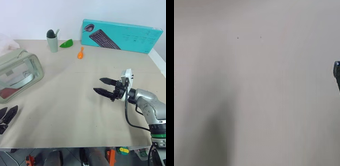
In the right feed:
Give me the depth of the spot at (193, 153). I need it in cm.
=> Approximately 12.8 cm
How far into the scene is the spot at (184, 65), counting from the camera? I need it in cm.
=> Approximately 15.6 cm
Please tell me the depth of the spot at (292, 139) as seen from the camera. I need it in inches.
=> Approximately 6.1 in
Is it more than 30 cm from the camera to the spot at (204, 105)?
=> No
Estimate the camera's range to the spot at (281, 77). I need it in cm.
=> Approximately 18.2 cm
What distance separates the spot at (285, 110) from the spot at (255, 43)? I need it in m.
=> Approximately 0.049 m
